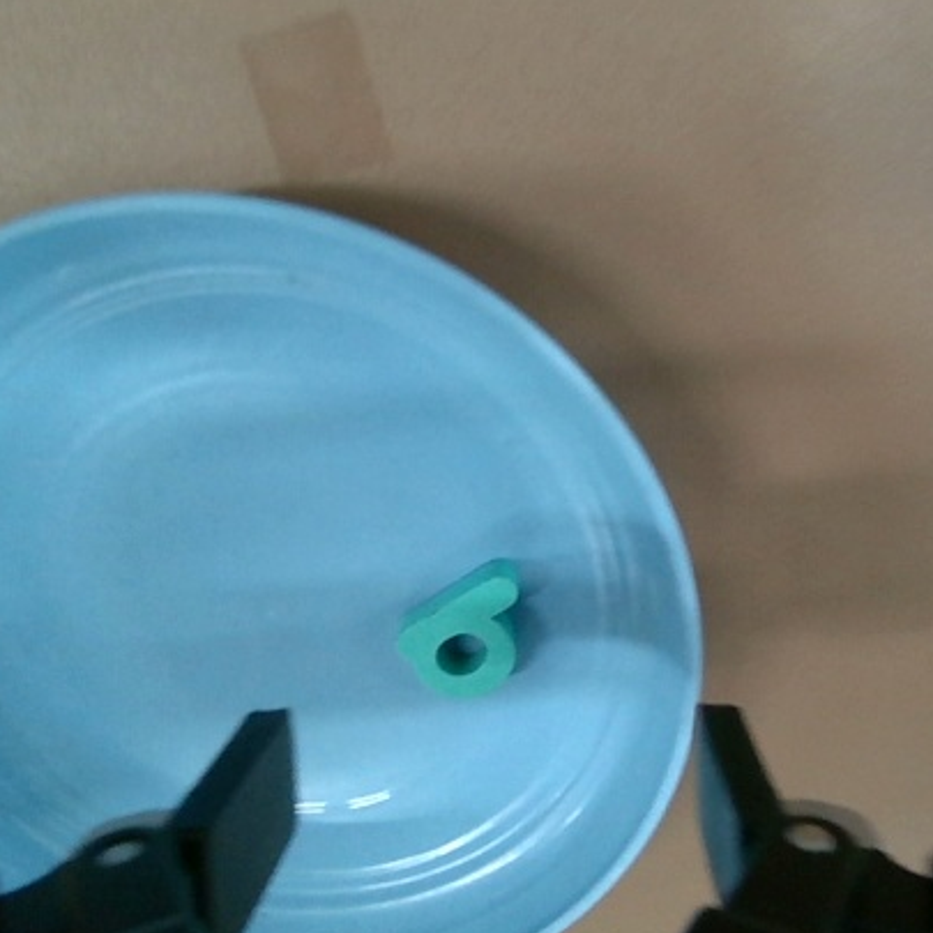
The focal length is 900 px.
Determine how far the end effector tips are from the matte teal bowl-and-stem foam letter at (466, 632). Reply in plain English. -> The straight-line distance between the gripper tips and the matte teal bowl-and-stem foam letter at (466, 632) is 0.040 m.
